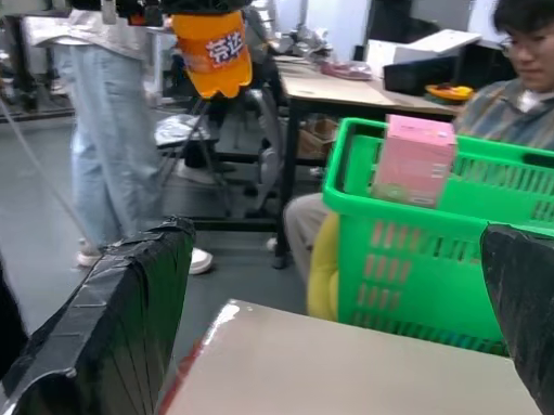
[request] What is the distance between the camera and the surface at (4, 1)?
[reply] 30.1 cm.
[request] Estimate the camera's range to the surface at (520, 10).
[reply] 87.5 cm.
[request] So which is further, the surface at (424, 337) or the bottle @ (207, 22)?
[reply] The surface at (424, 337).
